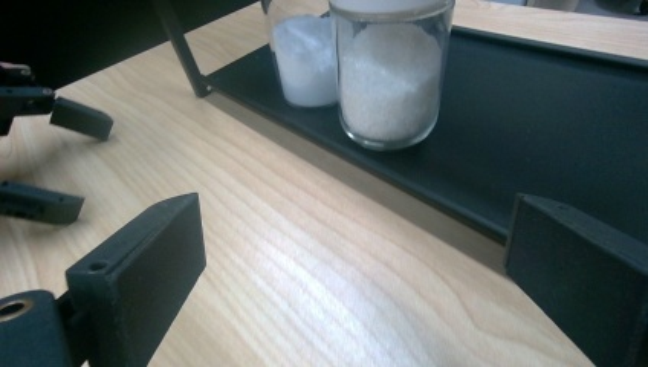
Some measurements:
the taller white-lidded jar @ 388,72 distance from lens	16.6 cm.
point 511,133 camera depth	19.6 cm.
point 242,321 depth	14.4 cm.
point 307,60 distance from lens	21.6 cm.
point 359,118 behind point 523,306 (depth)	5.6 cm.
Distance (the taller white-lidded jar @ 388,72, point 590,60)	17.6 cm.
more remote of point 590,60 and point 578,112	Point 590,60.
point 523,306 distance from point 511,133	10.5 cm.
